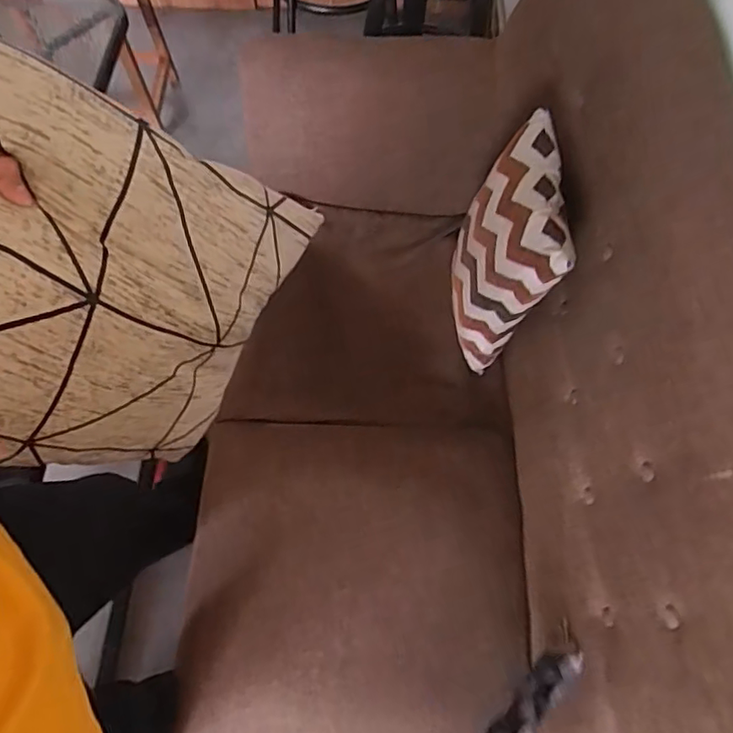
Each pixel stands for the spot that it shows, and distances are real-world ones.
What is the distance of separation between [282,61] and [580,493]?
2.884 ft

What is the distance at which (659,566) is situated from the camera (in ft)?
1.958

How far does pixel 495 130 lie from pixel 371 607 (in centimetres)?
83.5

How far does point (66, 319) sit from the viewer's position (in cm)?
43.4

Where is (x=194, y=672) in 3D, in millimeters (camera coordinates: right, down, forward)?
(-244, 434, 783)

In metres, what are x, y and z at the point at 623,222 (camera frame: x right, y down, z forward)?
(0.331, -0.186, 0.709)

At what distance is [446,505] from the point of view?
834 millimetres

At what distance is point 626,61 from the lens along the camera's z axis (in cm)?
77.2

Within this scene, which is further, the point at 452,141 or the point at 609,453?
the point at 452,141

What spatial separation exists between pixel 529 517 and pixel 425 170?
0.682m

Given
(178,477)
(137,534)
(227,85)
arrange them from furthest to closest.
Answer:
1. (227,85)
2. (178,477)
3. (137,534)

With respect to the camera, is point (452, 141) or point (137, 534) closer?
point (137, 534)

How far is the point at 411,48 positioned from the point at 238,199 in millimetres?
644

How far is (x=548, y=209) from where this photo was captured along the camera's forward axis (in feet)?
2.561

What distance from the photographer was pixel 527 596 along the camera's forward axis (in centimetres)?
78.4

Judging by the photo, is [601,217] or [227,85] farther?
[227,85]

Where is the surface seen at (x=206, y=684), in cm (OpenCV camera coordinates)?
(-22.3, 44.4, 77.1)

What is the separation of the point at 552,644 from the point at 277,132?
99.3cm

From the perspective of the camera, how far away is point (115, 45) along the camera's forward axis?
1.274m

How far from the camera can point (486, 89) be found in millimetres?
963

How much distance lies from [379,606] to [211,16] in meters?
2.066

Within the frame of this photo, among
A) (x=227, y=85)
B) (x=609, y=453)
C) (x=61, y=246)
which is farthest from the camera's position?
(x=227, y=85)

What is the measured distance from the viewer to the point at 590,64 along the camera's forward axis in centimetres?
82.0
